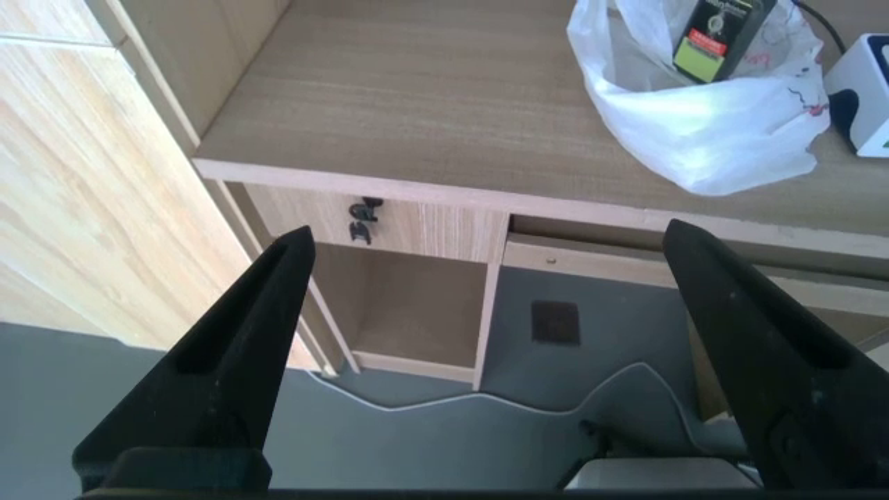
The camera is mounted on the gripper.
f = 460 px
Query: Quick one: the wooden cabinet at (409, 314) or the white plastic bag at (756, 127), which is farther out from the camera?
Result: the wooden cabinet
